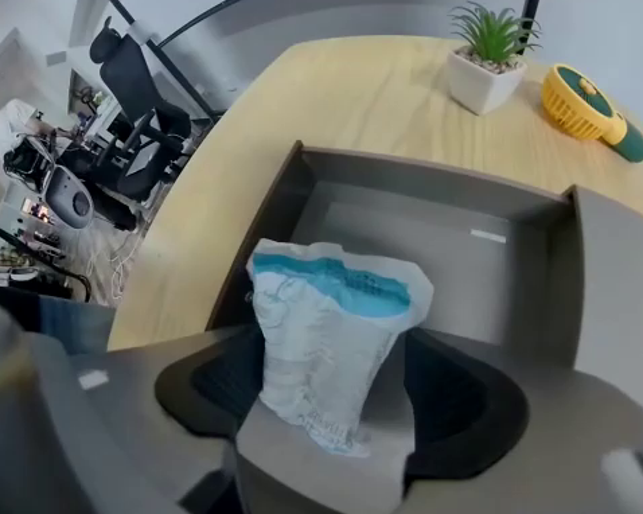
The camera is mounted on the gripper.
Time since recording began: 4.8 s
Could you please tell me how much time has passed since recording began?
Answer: 4.8 seconds
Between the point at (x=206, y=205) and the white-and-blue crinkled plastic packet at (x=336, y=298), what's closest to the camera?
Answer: The white-and-blue crinkled plastic packet at (x=336, y=298)
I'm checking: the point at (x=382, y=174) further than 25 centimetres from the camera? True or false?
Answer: False
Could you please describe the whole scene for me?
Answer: A gripper with dark pads is holding a crinkled plastic packet at an open grey box or tray on a light wooden table. A small potted plant and a yellow and green object sit near the far edge of the table. In the background there is a black office chair and a cluttered room.
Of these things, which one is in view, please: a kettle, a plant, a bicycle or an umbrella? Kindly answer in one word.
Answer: Plant
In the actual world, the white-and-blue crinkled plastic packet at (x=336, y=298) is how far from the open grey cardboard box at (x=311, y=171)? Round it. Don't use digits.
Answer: Ten centimetres
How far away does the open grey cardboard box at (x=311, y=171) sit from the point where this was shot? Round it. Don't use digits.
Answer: Fourteen centimetres
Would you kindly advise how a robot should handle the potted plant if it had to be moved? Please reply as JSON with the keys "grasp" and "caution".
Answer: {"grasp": "hold the white pot by its sides", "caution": "keep it upright and avoid squeezing the leaves"}
